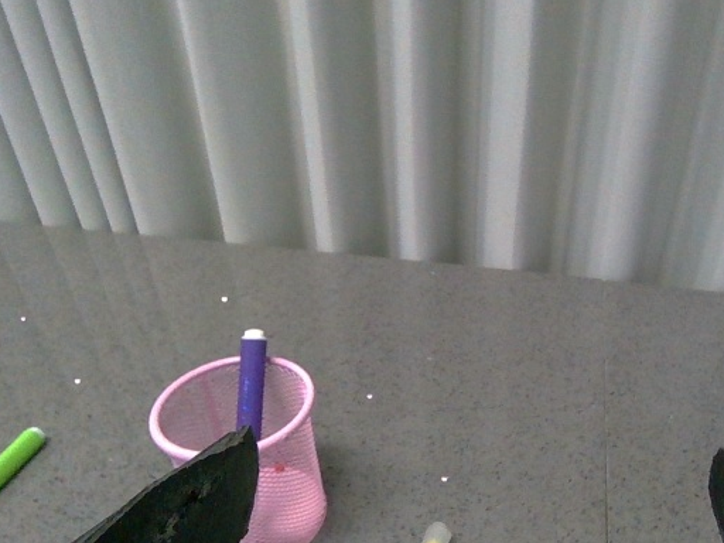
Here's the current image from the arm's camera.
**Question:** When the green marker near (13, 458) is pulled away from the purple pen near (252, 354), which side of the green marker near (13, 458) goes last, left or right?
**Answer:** right

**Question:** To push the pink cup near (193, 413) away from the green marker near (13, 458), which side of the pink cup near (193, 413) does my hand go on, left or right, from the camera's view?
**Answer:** left

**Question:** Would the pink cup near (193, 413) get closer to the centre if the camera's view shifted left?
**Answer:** yes

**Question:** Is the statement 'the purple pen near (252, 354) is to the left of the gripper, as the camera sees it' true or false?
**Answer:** true

